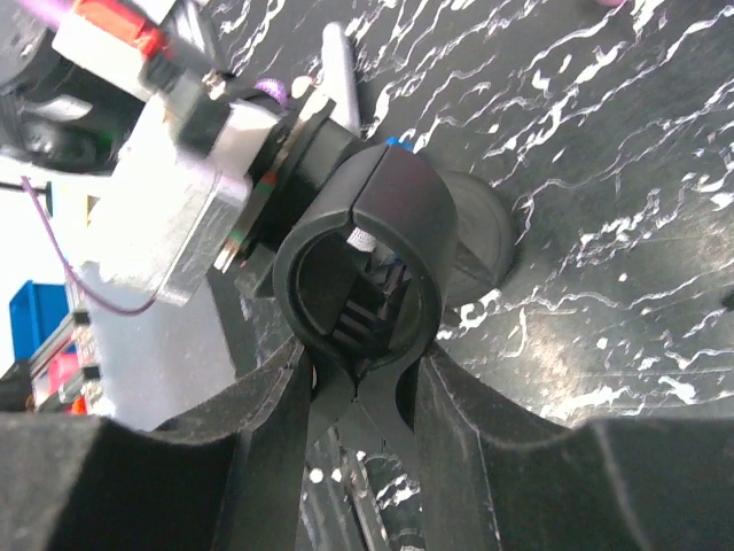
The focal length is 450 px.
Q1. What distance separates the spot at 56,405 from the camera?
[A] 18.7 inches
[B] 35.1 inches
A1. B

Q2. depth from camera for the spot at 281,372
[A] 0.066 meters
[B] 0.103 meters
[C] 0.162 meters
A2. B

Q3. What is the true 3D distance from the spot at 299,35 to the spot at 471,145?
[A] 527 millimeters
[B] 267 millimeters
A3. B

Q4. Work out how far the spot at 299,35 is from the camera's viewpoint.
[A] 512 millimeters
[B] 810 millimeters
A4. A

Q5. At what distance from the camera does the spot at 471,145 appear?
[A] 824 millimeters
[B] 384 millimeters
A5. B

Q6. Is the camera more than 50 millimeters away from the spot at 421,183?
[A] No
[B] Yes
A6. B

